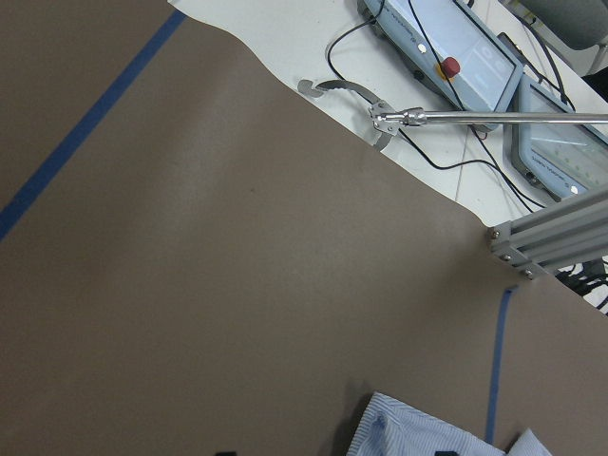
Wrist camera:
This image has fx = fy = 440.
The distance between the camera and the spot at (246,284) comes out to 12 inches.
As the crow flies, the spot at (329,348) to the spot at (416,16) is 21 inches.
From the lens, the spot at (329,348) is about 13 inches away.
